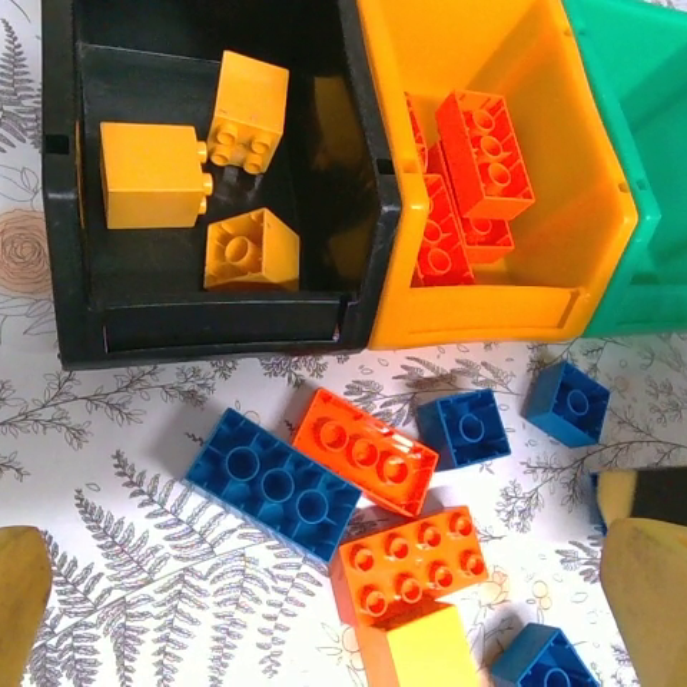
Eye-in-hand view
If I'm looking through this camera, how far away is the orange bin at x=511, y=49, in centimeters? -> roughly 30.1 centimeters
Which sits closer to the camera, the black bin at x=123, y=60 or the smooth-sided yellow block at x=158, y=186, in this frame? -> the smooth-sided yellow block
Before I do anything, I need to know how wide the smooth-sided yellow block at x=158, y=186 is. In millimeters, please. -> roughly 40 millimeters
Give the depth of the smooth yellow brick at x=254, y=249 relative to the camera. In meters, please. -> roughly 0.239 meters
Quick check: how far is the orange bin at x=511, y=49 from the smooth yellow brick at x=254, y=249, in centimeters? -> roughly 19.0 centimeters
